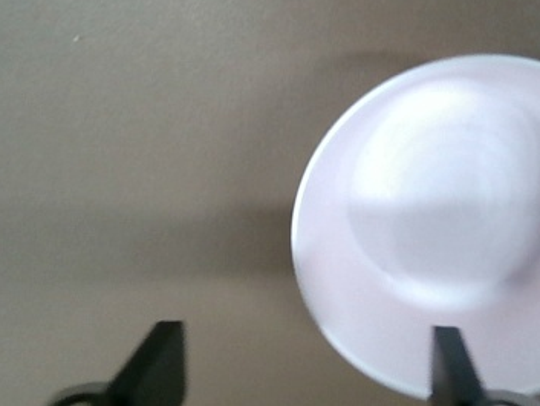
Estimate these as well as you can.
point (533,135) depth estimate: 0.199 m
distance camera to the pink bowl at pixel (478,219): 0.217 m
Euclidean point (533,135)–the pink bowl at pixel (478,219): 0.038 m
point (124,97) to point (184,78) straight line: 0.024 m
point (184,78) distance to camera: 0.222 m
